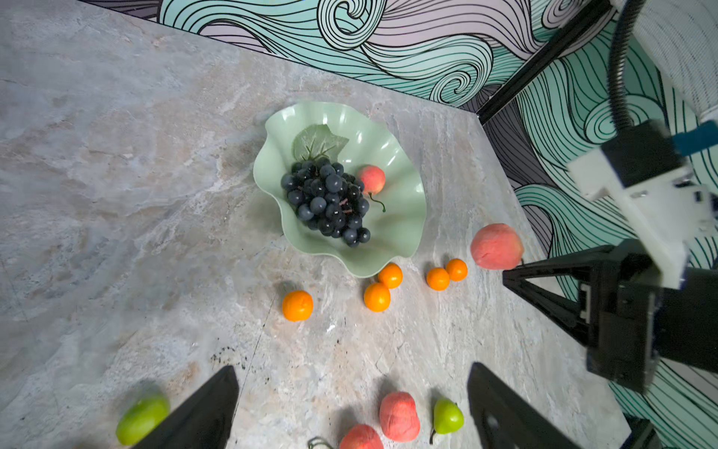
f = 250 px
how far away is the spot at (529, 154) from the camera in this shot
Use cm. Reply in plain English. Answer: It's 64.7 cm away.
distance from camera to the mint-green fruit bowl @ (404, 233) (cm)? Reply in plain English. Answer: Roughly 33.1 cm from the viewpoint.
Measure the spot at (529, 154) to the mint-green fruit bowl @ (404, 233), straight line. Use cm. Reply in plain English. Answer: My estimate is 53.3 cm.
Please tell me the depth of the spot at (95, 344) as seen from the camera. Use cm. Reply in plain English. Answer: Roughly 20.2 cm.
What's the camera's distance to the spot at (408, 322) (cm)? Reply in plain English. Answer: I'd estimate 33.9 cm.
Between the spot at (268, 329) and the spot at (572, 397), which is further from where the shot was taken? Reply in plain English. Answer: The spot at (572, 397) lies farther out.
camera to the spot at (56, 148) distance pls
Use cm. Reply in plain English. Answer: Roughly 24.2 cm.
Tell me the distance between the camera and the spot at (77, 146). Use cm. Reply in plain English. Answer: Around 25.1 cm.
